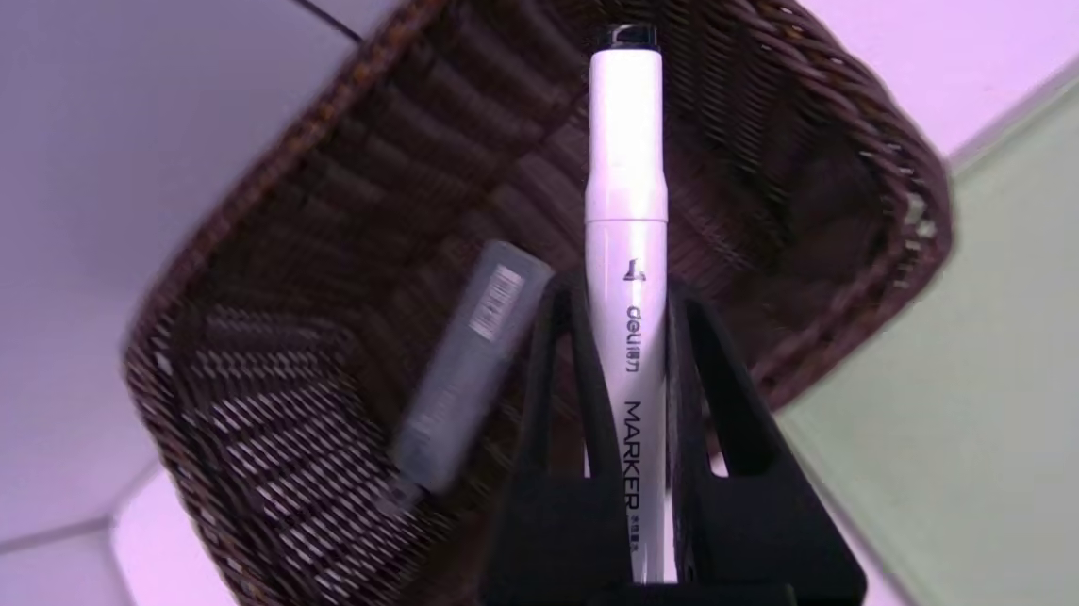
The distance between the lens and the marker @ <627, 187> is 12 cm.
Between the slim grey case @ <468, 370> and the marker @ <627, 187>, the distance is 19 cm.
Relative to the camera, the slim grey case @ <468, 370> sits at a depth of 29 cm.
